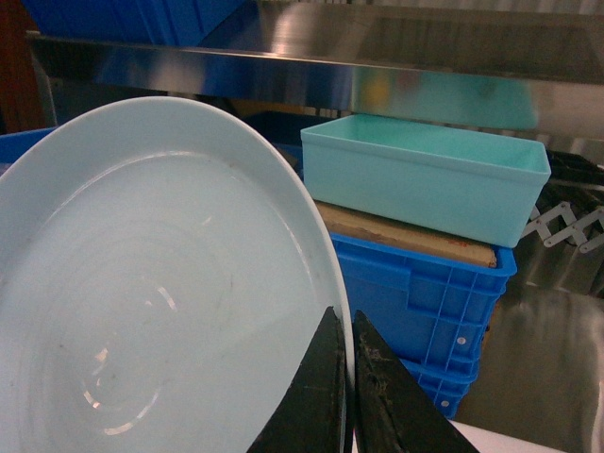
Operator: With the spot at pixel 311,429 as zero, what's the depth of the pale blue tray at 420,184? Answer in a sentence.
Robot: The pale blue tray at 420,184 sits 424 mm further back.
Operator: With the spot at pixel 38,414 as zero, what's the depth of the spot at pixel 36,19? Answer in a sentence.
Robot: The spot at pixel 36,19 sits 621 mm further back.
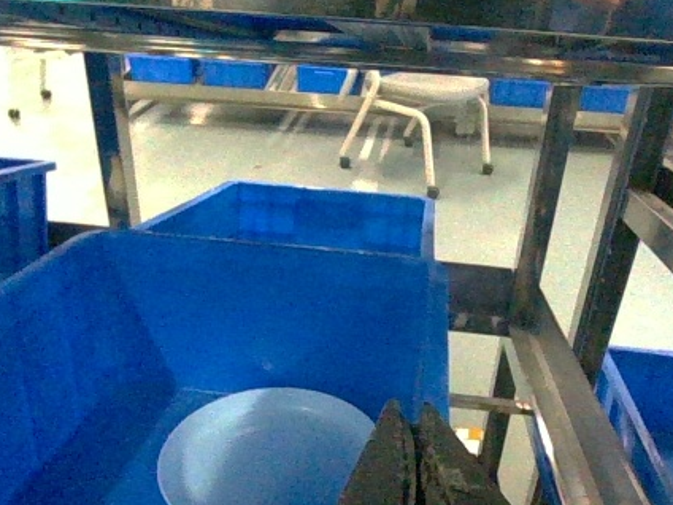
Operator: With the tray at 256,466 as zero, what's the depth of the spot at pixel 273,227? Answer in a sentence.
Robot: The spot at pixel 273,227 sits 506 mm further back.
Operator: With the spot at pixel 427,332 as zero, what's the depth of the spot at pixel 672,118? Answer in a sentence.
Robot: The spot at pixel 672,118 sits 377 mm further back.
